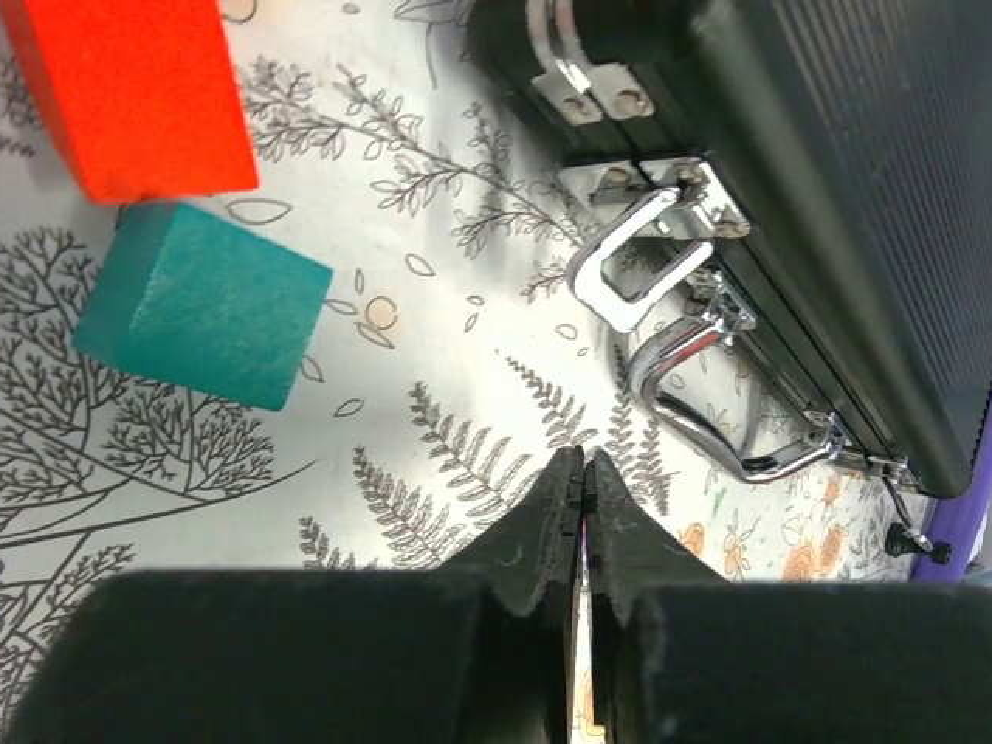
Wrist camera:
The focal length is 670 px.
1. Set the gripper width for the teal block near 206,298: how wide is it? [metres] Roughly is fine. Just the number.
0.03
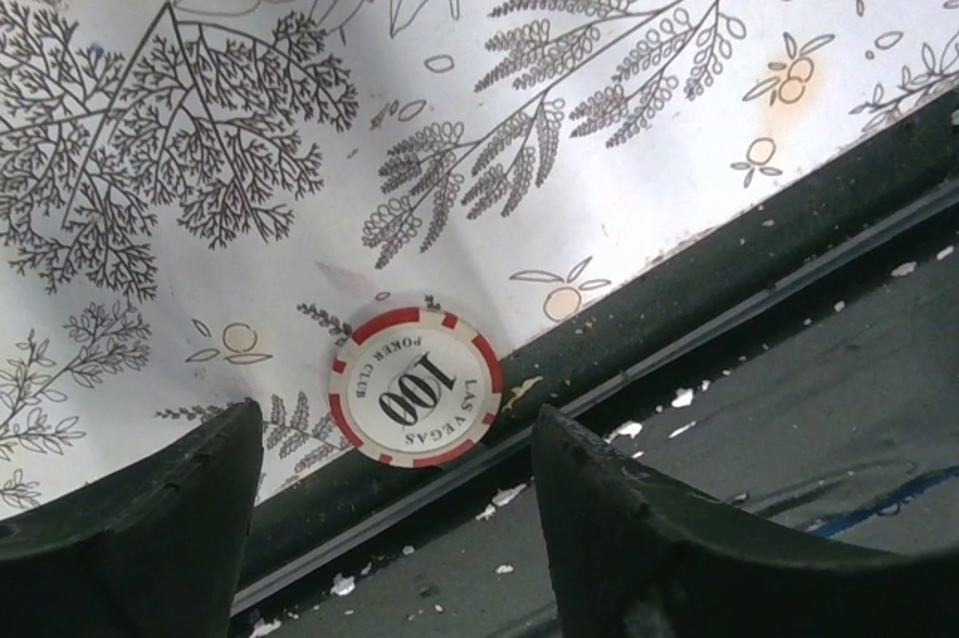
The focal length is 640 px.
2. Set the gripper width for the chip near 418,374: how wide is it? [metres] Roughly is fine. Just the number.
0.04
